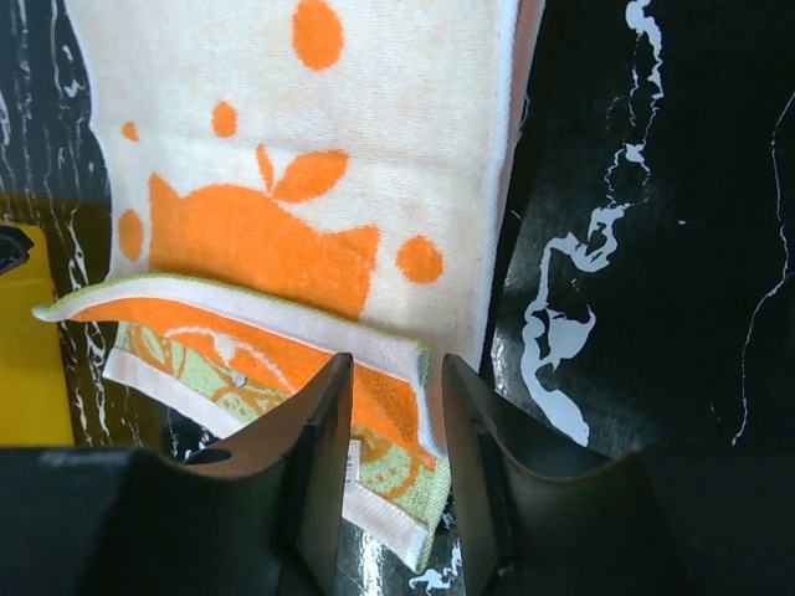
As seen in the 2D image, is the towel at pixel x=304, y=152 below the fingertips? No
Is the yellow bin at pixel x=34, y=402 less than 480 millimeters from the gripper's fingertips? Yes
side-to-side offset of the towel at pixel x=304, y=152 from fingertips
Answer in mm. 37 millimeters left
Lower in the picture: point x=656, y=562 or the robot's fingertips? Point x=656, y=562
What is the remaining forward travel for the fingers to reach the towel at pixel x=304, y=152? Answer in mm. 92 millimeters
